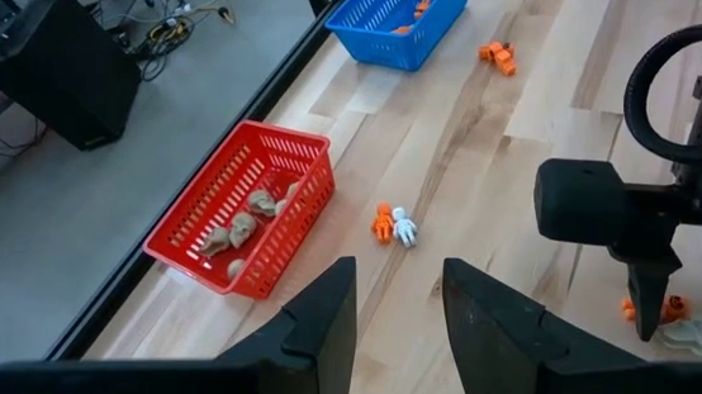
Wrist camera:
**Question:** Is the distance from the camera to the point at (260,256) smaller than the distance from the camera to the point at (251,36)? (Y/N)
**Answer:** Y.

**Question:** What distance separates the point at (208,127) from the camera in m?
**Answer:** 2.03 m.

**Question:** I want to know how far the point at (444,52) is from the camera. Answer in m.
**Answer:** 0.45 m.

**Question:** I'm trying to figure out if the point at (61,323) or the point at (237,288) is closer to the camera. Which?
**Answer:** The point at (237,288).

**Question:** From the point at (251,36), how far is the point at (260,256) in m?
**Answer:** 2.36 m.

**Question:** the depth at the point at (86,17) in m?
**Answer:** 2.25 m.

